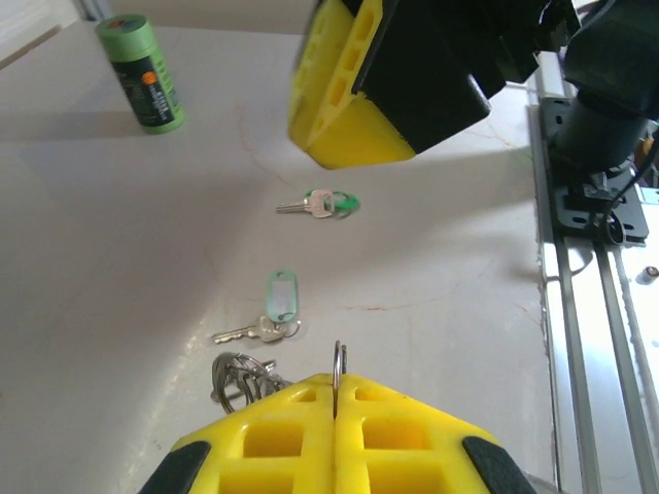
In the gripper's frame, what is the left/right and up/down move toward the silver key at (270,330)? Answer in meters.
left: 0.045 and down: 0.105
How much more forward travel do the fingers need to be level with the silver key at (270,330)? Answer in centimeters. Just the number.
16.2
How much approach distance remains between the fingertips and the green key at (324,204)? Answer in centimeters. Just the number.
27.0
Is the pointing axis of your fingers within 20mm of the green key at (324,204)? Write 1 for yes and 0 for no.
0
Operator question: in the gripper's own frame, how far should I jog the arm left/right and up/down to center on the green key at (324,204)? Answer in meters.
left: 0.008 and down: 0.050
